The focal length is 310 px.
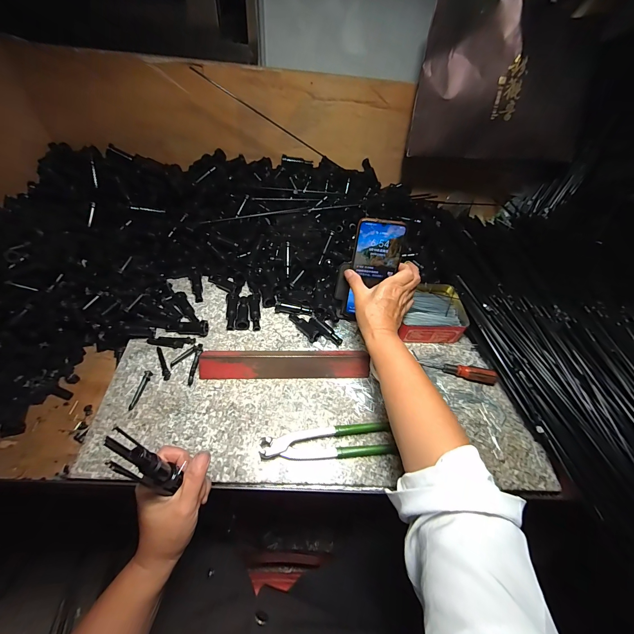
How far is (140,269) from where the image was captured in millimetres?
547

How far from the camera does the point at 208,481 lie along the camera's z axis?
375 millimetres

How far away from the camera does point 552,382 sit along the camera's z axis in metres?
0.43

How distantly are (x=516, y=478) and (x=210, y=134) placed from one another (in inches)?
31.36

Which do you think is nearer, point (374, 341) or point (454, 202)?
point (374, 341)

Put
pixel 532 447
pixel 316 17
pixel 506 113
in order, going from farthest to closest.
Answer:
pixel 316 17 → pixel 506 113 → pixel 532 447

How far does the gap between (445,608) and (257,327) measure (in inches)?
16.22

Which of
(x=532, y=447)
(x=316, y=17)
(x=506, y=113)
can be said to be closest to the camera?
(x=532, y=447)

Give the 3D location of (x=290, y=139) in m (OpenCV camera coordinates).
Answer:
(-0.053, -0.352, 0.612)

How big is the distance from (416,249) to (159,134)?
1.869ft

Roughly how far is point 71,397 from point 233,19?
0.74 meters

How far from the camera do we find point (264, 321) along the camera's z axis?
547 millimetres

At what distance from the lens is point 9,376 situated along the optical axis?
450 mm

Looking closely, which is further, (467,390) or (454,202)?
(454,202)

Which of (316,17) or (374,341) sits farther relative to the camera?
(316,17)

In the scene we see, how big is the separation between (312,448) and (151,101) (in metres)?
0.67

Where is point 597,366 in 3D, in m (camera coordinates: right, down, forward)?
(0.370, 0.065, 0.406)

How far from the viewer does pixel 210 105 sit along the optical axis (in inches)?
23.13

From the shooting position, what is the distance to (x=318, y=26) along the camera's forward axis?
0.58 m

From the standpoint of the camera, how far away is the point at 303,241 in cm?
58.5

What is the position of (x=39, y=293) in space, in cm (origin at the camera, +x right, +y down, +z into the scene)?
(-43.1, -3.7, 47.7)

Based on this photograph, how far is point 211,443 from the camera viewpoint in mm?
413

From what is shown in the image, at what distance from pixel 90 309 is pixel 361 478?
0.48 m
